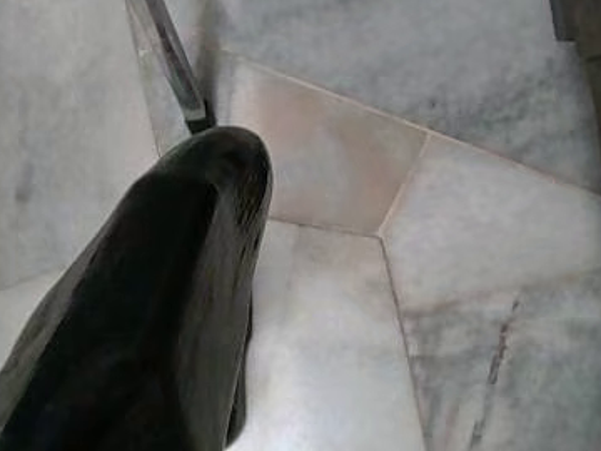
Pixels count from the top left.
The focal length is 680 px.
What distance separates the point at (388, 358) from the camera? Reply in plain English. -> The distance between the lens and the point at (388, 358) is 66.2 centimetres.
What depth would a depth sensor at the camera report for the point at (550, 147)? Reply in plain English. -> Looking through the camera, the point at (550, 147) is about 64.2 centimetres away.
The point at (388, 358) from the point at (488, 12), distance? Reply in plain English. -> As the crow flies, the point at (388, 358) to the point at (488, 12) is 34.8 centimetres.
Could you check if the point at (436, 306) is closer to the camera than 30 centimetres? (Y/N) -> N
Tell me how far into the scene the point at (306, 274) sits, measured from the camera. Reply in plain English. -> The distance from the camera to the point at (306, 274) comes out to 65.7 centimetres.
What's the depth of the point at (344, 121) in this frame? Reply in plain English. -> In this image, the depth of the point at (344, 121) is roughly 64.4 centimetres.
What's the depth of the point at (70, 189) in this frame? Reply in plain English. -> The camera depth at the point at (70, 189) is 65.7 centimetres.
